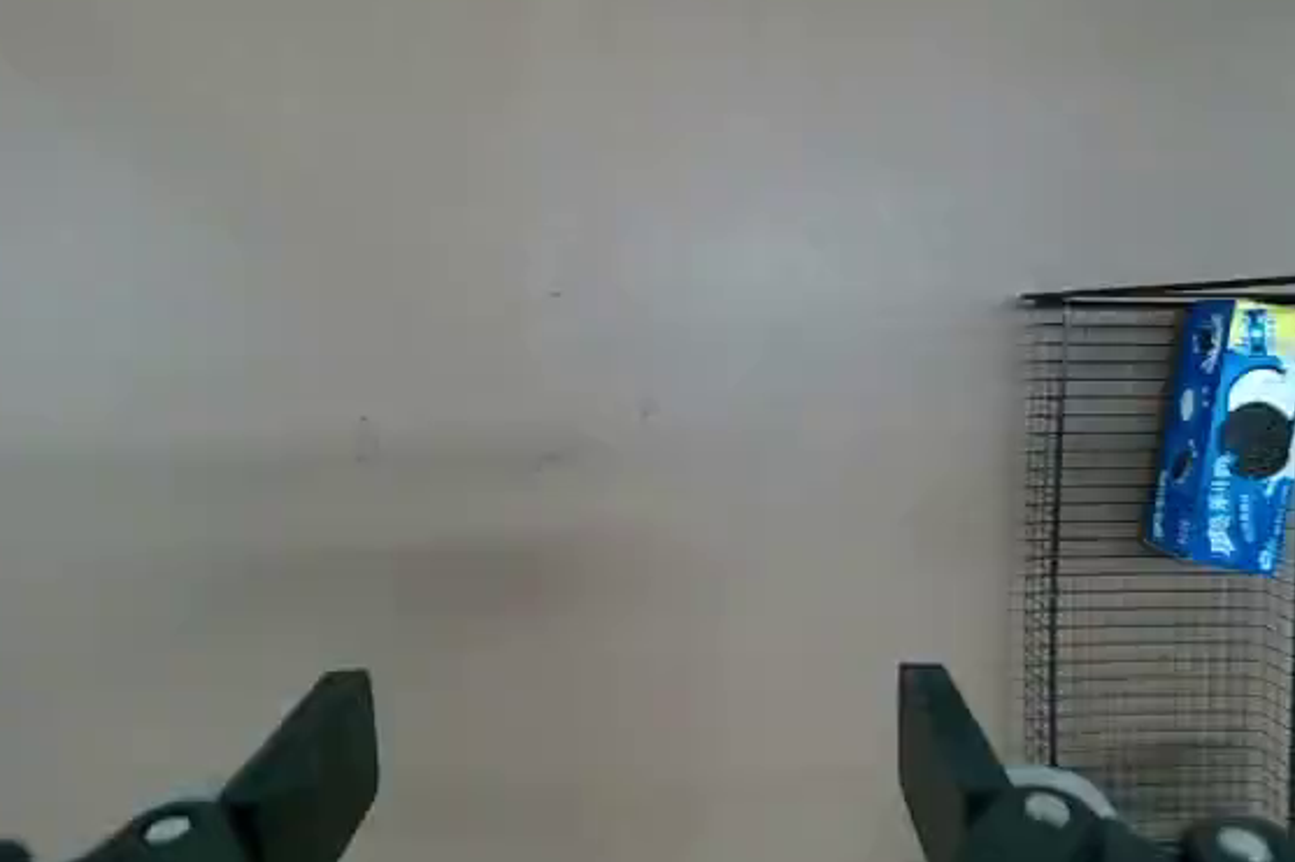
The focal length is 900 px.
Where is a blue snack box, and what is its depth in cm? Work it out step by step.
Pixel: (1235, 407)
Edge pixels: (1211, 566), (1255, 303)
Span in the image = sqrt((1255 - 1211)^2 + (566 - 303)^2) = 267 px
Real span ≈ 17.3 cm
Depth = focal length * real span / span in the image = 900 * 17.3 / 267 = 58.3 cm
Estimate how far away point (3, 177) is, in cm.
59.2
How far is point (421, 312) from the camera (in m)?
0.609
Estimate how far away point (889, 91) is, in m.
0.622
